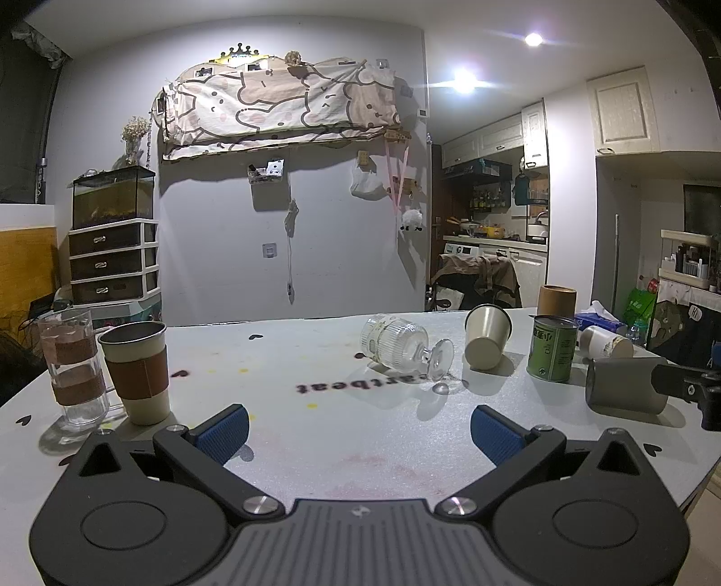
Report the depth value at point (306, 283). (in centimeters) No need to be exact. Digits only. 132
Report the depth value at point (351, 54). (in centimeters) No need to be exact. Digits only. 107
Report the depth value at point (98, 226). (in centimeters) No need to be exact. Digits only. 87
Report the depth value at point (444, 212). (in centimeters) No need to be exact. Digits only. 343
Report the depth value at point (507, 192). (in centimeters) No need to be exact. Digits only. 287
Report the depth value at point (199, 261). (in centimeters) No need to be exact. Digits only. 120
